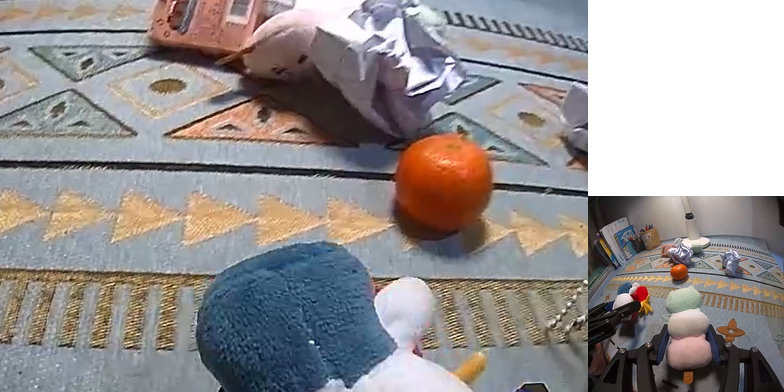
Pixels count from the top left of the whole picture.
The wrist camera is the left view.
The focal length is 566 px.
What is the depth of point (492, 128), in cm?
29.6
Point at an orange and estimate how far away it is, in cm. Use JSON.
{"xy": [444, 183], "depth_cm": 20.8}
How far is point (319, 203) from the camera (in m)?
0.223
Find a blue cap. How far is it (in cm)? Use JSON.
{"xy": [294, 325], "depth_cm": 9.6}
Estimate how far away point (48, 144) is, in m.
0.213
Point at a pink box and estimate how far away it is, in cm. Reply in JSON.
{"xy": [211, 13], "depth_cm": 26.9}
